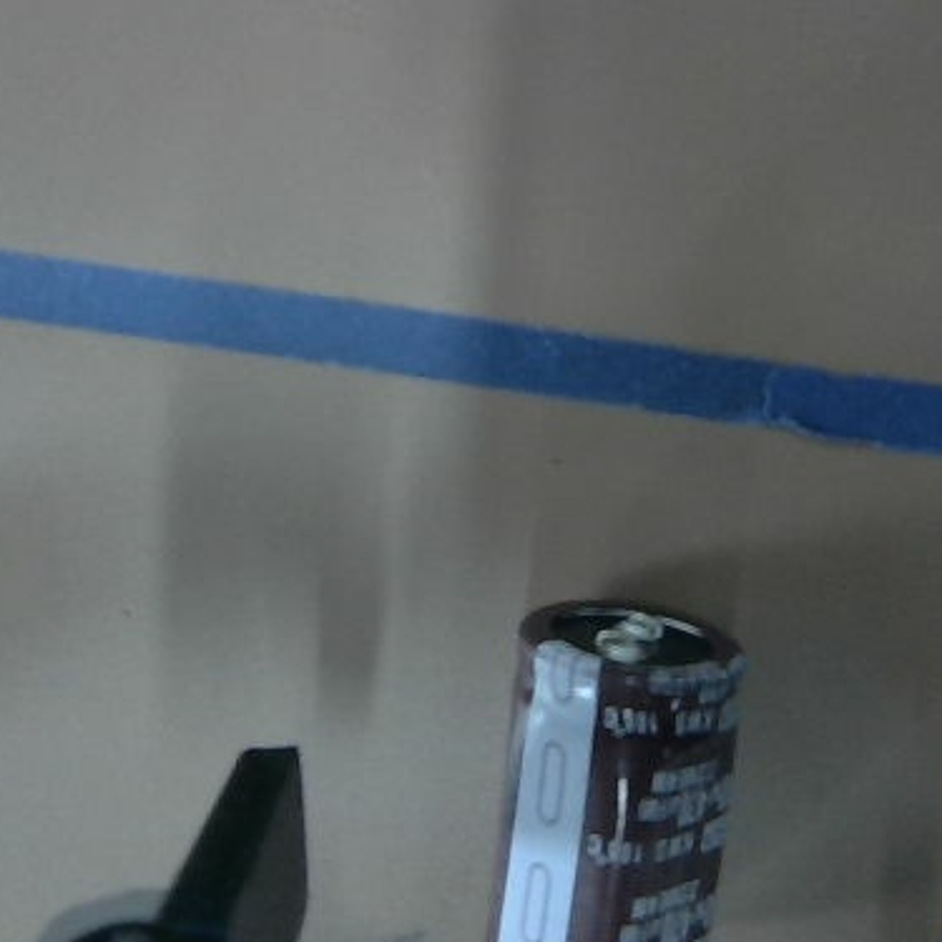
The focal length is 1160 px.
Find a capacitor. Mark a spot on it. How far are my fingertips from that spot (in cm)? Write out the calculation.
Where the fingertips would meet: pixel (621, 778), depth ≈ 16.0 cm
Capacitor: pixel (626, 800), depth ≈ 14.1 cm
Ahead = object depth - fingertip depth = 14.1 - 16.0 = -1.9 cm
Right of the fingertips ≈ -0.1 cm
Down from the fingertips ≈ -0.4 cm
Total distance = √(ahead² + right² + down²) = √((-1.9)² + (-0.1)² + (-0.4)²) = 1.9 cm
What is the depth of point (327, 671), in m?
0.172
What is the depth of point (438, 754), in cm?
17.3
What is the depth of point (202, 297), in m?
0.169
